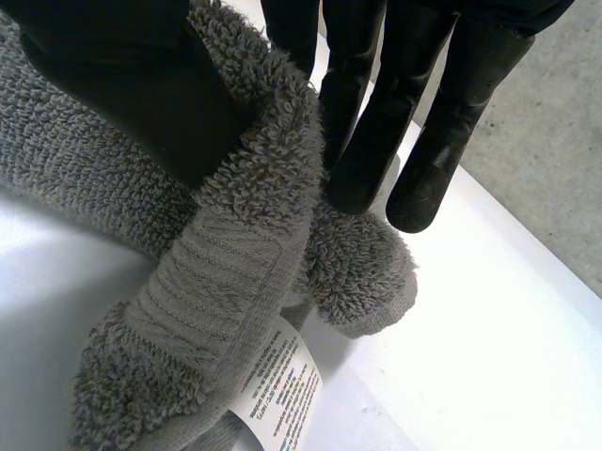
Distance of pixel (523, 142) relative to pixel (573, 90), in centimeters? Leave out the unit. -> 9.0
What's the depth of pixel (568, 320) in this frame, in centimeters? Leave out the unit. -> 39.0
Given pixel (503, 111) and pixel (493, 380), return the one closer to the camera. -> pixel (493, 380)
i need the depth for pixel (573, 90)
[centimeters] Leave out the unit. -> 52.3
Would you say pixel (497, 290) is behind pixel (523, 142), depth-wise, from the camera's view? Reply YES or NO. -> NO
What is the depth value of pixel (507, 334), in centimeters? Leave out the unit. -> 27.8
